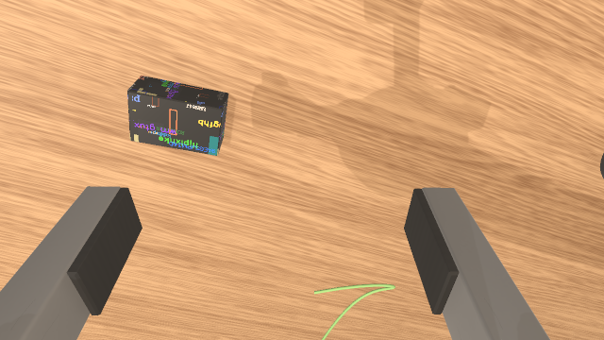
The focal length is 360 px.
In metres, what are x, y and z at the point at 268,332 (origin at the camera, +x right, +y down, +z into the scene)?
(-0.044, 0.214, 0.467)

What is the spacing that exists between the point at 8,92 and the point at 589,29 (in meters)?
0.422

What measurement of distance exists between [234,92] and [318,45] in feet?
0.234

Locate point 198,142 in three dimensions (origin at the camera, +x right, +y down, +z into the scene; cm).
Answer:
(-7.6, -2.0, 26.1)

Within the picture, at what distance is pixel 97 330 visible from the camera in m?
0.454

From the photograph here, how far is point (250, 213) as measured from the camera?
34.3 cm

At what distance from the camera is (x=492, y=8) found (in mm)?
239

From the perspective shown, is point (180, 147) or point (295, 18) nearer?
point (295, 18)

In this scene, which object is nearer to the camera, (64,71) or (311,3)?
(311,3)

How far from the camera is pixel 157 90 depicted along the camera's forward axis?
24.7 centimetres

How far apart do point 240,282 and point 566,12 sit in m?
0.380

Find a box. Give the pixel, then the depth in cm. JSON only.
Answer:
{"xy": [176, 115], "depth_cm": 24.8}

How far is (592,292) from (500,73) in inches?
13.45

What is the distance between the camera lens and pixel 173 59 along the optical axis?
0.834ft

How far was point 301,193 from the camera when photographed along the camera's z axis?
0.329 meters

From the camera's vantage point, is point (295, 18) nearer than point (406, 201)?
Yes

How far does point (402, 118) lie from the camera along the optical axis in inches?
11.26

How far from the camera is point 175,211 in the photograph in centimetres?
33.9
